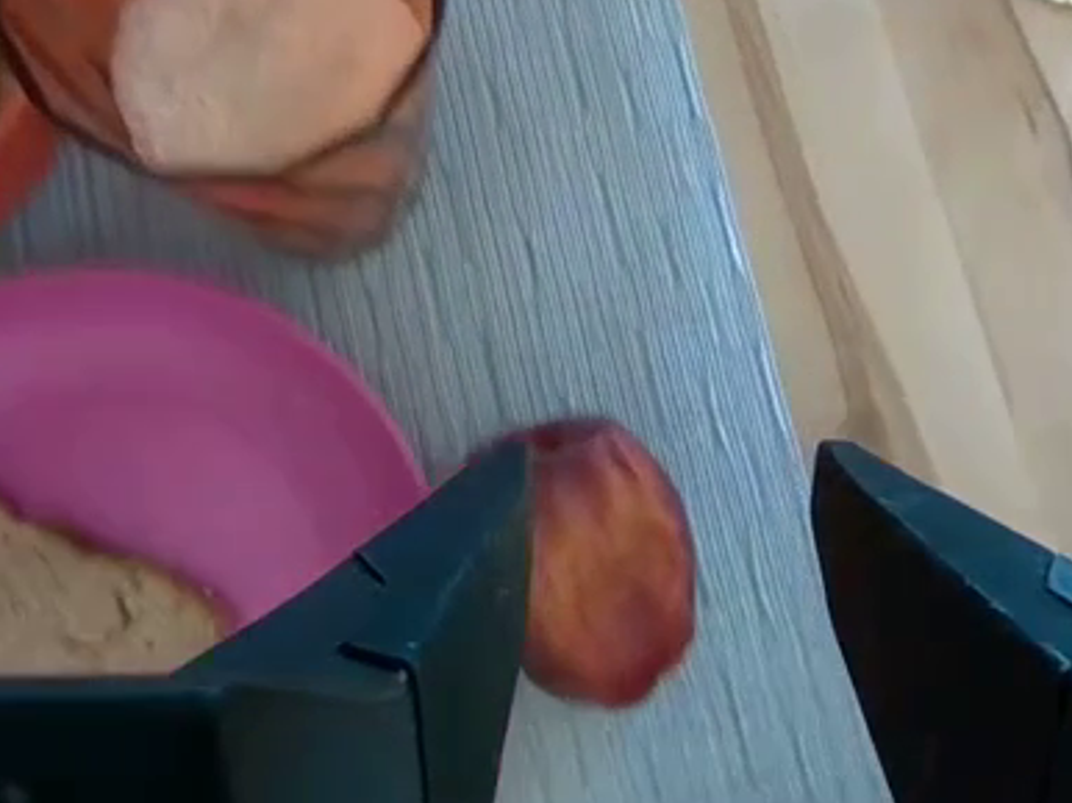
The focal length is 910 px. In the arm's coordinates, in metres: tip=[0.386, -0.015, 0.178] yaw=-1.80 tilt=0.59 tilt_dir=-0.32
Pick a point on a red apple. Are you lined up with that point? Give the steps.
Red apple: pixel (612, 557)
Spot straight below the gripper: (616, 531)
Error right in the picture ≈ -0.001 m
Error up in the picture ≈ -0.006 m
Picture right, in the arm's axes = (cos(yaw), sin(yaw)) = (cos(-1.80), sin(-1.80)) = (-0.227, -0.974)
Picture up, in the arm's axes = (-sin(yaw), cos(yaw)) = (0.974, -0.227)
Move = error right * picture right + error up * picture up = -0.001 * (-0.227, -0.974) + (-0.006) * (0.974, -0.227) = (-0.006, 0.002) m
Goal = tip + move = (0.386, -0.015) + (-0.006, 0.002) = (0.380, -0.013) m
Length of the move = sqrt((-0.006)^2 + 0.002^2) = 0.006 m
Lined up (within 0.02 m)? 0.006 < 0.02, so yes
